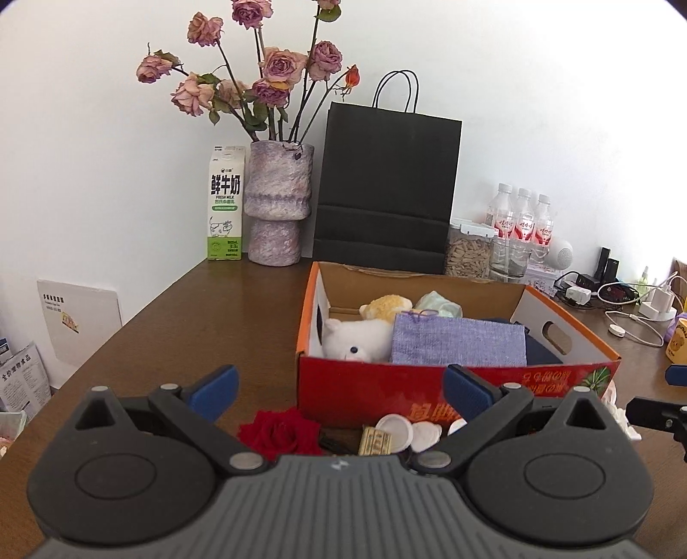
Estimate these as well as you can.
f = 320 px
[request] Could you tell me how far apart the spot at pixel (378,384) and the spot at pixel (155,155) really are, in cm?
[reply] approx 75.8 cm
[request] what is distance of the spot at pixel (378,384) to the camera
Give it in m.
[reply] About 0.225 m.
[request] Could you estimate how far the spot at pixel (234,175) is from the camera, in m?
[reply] Roughly 0.583 m.
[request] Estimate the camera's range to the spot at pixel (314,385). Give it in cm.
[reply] Estimated at 22.5 cm.
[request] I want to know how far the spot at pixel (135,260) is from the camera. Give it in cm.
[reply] Close to 74.0 cm.
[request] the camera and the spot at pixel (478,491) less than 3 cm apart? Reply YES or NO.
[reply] NO
